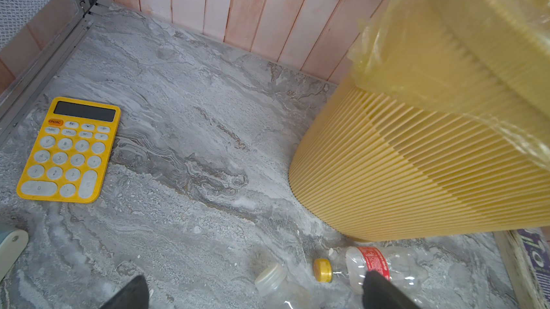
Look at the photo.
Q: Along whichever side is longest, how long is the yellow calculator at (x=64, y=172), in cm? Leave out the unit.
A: 13.9
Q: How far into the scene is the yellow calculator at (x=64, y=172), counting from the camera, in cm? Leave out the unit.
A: 28.1
